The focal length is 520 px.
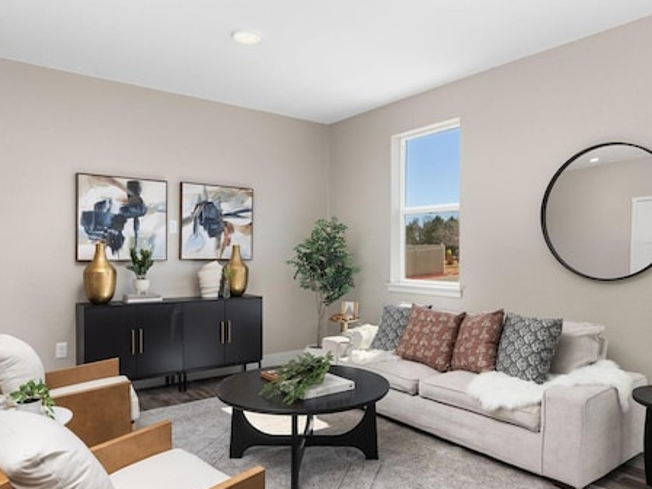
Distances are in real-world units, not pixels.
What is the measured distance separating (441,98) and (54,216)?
3.33 metres

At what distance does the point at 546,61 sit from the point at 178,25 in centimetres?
252

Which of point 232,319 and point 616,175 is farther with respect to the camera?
point 232,319

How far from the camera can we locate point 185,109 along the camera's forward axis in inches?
194

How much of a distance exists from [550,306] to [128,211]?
352 centimetres

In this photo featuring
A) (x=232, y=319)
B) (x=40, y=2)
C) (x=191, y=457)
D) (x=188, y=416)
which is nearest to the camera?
(x=191, y=457)

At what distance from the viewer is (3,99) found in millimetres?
4081

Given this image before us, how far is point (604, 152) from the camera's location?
3.31 m

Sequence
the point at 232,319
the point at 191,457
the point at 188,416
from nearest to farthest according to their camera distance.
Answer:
the point at 191,457 → the point at 188,416 → the point at 232,319

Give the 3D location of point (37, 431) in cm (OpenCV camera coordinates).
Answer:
(-71, 46, 129)

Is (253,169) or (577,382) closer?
(577,382)

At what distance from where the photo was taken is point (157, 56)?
3.97 metres

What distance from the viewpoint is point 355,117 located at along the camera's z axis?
5.47 meters

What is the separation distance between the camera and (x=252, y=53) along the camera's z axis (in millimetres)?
3879

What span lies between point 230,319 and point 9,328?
169 cm

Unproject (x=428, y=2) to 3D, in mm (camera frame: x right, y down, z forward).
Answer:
(598, -1395, 3044)

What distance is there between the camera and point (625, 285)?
10.5 feet

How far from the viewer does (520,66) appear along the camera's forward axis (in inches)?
151

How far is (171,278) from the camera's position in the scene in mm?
4812

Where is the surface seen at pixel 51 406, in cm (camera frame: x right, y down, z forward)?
(-108, 64, 206)

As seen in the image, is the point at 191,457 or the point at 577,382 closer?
the point at 191,457

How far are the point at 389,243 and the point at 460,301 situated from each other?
3.40 feet

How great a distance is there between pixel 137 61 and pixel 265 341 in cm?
280
